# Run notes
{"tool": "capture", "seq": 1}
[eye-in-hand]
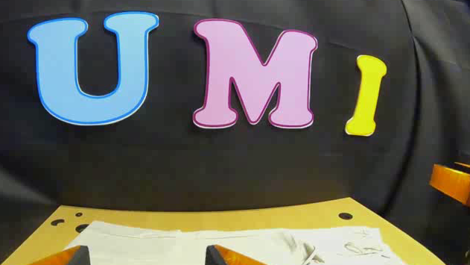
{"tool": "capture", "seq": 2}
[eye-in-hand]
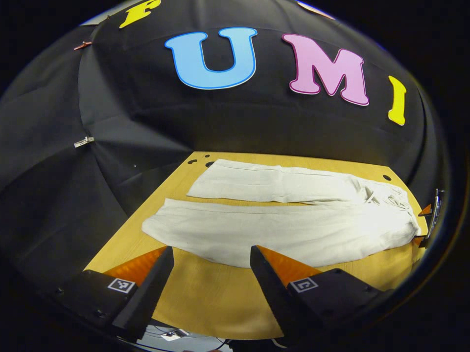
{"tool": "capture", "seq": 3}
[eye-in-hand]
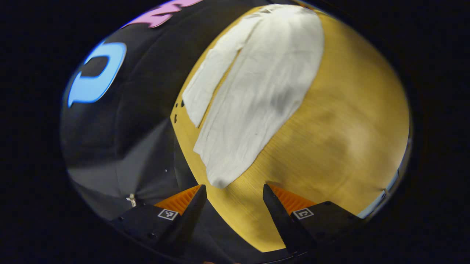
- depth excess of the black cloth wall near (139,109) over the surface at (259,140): 0.222 m
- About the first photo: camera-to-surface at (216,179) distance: 0.682 m
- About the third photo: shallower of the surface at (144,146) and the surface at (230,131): the surface at (230,131)
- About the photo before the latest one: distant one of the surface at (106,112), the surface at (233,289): the surface at (106,112)
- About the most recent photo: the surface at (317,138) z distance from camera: 0.120 m
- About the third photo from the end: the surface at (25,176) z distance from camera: 0.504 m
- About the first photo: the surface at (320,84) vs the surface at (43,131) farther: the surface at (320,84)
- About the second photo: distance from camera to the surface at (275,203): 0.435 m
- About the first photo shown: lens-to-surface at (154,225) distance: 0.626 m
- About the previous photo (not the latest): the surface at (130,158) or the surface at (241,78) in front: the surface at (241,78)
